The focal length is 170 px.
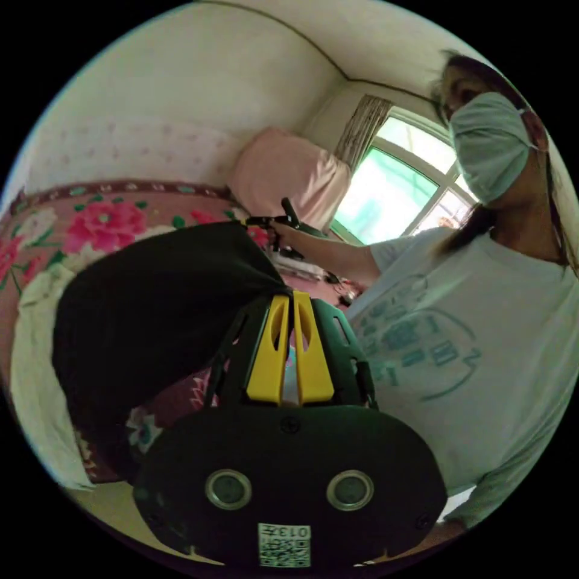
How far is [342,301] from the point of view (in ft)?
4.31
